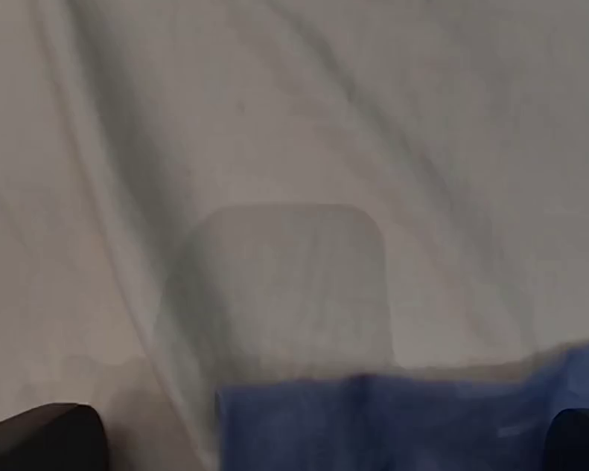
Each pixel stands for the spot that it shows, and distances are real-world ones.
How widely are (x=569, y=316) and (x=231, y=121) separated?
0.401 feet

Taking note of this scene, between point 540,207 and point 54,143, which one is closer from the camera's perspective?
point 540,207

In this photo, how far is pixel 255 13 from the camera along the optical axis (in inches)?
6.13

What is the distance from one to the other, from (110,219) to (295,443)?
8.7 cm

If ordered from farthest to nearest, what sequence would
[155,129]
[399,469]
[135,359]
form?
[155,129] → [135,359] → [399,469]

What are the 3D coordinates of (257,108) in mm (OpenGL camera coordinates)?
(-13, 43, -138)

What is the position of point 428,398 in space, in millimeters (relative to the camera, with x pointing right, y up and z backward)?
(33, -41, -98)

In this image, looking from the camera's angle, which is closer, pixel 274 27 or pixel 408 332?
pixel 408 332

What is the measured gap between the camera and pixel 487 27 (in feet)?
0.474

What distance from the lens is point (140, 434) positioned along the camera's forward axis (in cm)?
10.4

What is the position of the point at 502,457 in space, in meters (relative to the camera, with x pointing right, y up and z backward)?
(0.050, -0.056, -0.088)

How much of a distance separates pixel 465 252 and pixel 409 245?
0.053 feet

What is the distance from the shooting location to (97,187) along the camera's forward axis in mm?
133

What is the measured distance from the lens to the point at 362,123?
132mm

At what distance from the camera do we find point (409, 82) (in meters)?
0.137

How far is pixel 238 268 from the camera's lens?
11.8 centimetres

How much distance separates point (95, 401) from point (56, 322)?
0.091ft

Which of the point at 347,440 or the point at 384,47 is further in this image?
the point at 384,47

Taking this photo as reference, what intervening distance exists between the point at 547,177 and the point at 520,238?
0.025 meters

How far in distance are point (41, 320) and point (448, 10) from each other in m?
0.189

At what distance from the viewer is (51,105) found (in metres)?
0.150

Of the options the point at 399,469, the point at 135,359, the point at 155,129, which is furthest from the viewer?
the point at 155,129

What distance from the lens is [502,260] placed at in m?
0.112
